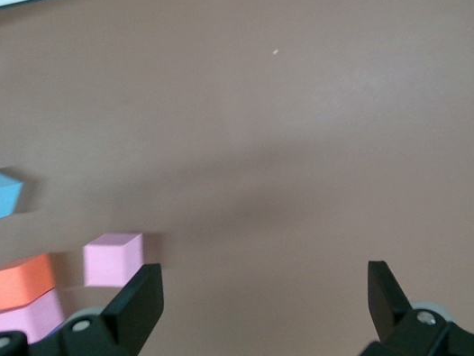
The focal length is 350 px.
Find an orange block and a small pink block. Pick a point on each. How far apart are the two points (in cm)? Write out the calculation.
Orange block: pixel (27, 278), depth: about 54.7 cm
Small pink block: pixel (113, 257), depth: about 52.3 cm
Offset across the image: about 15.4 cm
Depth offset = 54.7 - 52.3 = 2.4 cm
Total distance = sqrt(offset across the image^2 + depth offset^2) = sqrt(15.4^2 + 2.4^2) = 15.6 cm
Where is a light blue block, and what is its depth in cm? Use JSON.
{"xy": [9, 187], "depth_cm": 56.2}
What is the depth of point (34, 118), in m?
0.579
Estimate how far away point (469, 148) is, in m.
0.547
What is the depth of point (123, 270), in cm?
52.4
